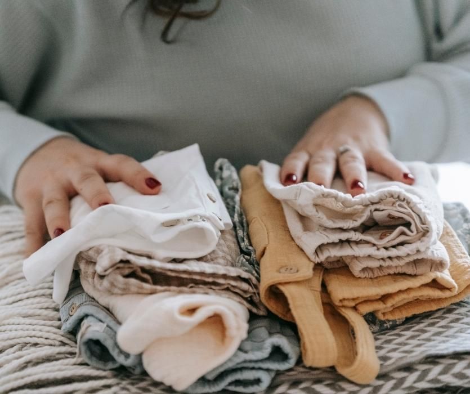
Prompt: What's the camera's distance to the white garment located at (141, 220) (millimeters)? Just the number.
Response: 601

